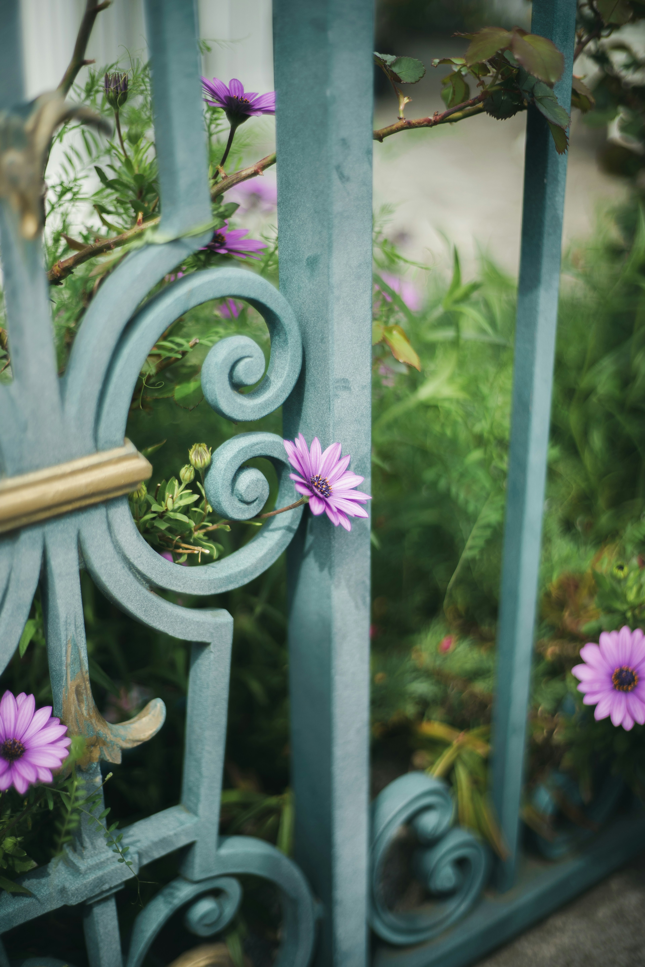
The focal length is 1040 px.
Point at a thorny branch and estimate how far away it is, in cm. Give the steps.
Pixel: (136, 229)
Edges: (47, 276), (274, 160)
Span in the image = √((274 - 47)² + (276 - 160)²) = 255 px
Real span ≈ 14.8 cm
Distance from the camera = focal length × real span / span in the image = 1040 × 14.8 / 255 = 60.4 cm
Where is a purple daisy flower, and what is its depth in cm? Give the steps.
Pixel: (326, 481)
Edges: (295, 440), (355, 516)
Span in the image = √((355 - 295)² + (516 - 440)²) = 97 px
Real span ≈ 5.6 cm
Distance from the camera = focal length × real span / span in the image = 1040 × 5.6 / 97 = 60.0 cm
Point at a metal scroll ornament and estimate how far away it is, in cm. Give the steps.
Pixel: (431, 860)
Edges: (420, 773), (427, 939)
Span in the image = √((427 - 420)² + (939 - 773)²) = 166 px
Real span ≈ 13.3 cm
Distance from the camera = focal length × real span / span in the image = 1040 × 13.3 / 166 = 83.3 cm
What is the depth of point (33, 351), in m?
0.52
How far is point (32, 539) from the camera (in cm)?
54.0
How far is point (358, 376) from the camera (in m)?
0.63
